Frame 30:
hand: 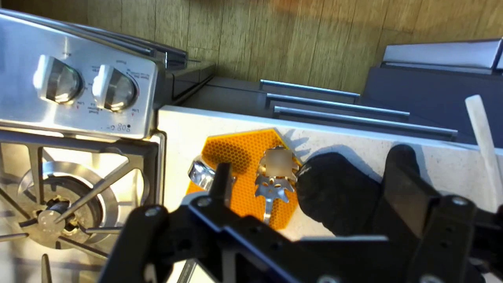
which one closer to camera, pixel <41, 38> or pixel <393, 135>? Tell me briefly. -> Pixel <41, 38> is in front.
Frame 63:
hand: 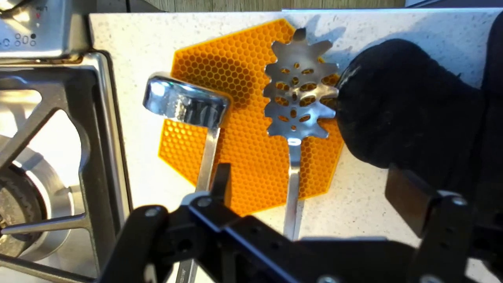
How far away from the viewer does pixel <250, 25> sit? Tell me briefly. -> It's about 25.4 cm away.
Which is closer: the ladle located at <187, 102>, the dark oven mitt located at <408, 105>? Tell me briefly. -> I'd say the ladle.
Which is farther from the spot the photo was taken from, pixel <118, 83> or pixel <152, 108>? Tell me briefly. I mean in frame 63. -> Pixel <118, 83> is the more distant one.
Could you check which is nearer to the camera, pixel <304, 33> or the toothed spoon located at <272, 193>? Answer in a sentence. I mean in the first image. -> The toothed spoon located at <272, 193> is closer to the camera.
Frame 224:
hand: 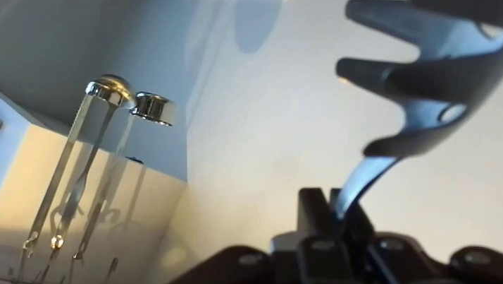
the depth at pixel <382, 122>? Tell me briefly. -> Roughly 72.5 cm.
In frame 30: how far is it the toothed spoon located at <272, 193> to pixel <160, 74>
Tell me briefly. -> The distance is about 23.6 cm.
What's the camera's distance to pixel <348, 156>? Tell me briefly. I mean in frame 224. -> I'd say 74.7 cm.
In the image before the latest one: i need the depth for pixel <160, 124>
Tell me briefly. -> Approximately 27.0 cm.
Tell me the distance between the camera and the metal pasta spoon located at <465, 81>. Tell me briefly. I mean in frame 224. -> Approximately 13.7 cm.
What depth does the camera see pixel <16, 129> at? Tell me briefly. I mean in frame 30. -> 38.9 cm.
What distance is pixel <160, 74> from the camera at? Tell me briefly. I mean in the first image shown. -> Its depth is about 41.0 cm.
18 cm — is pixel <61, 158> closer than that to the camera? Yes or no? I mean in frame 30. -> No.
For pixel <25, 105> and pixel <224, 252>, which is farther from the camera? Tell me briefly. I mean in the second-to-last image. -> Pixel <25, 105> is deeper.
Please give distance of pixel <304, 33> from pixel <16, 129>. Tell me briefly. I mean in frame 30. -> My estimate is 119.5 cm.
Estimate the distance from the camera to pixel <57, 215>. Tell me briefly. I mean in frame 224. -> Close to 83.7 cm.
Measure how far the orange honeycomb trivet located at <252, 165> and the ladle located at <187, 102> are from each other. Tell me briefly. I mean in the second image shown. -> They're about 10.1 cm apart.
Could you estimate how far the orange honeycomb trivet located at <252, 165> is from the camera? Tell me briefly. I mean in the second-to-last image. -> Its depth is about 27.6 cm.
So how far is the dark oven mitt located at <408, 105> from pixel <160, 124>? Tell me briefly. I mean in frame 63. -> It's about 21.7 cm.
